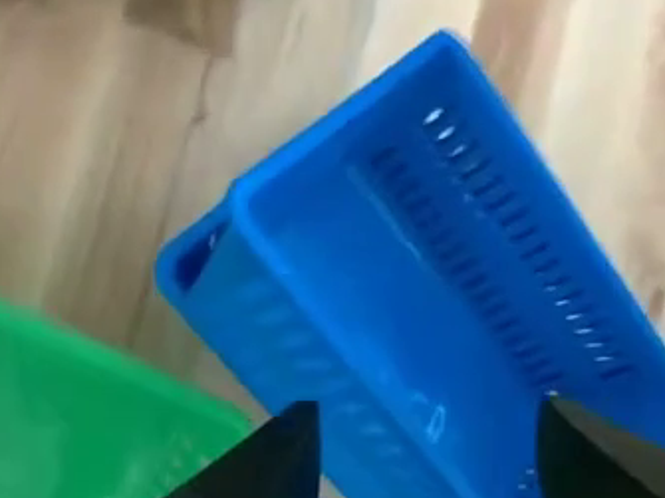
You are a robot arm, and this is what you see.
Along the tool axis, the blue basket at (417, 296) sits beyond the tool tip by fifteen centimetres.
